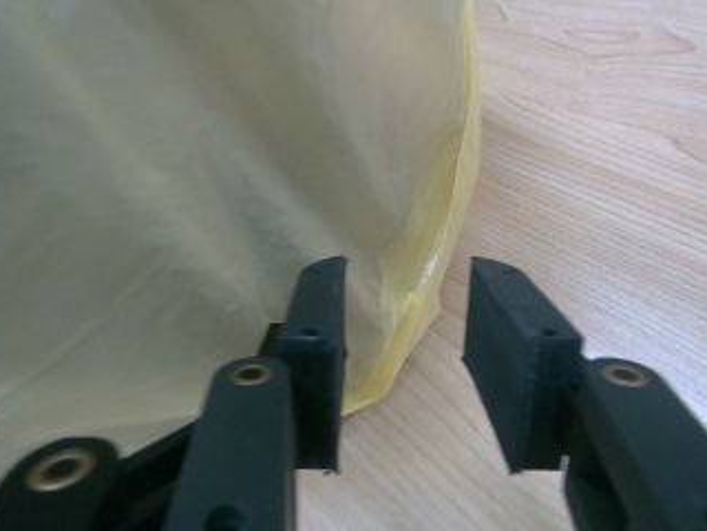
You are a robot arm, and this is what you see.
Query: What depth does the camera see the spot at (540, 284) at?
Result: About 0.191 m
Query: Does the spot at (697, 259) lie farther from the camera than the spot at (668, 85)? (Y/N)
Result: N
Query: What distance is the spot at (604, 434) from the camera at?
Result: About 0.061 m
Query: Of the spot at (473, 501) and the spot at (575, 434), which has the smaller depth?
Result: The spot at (575, 434)
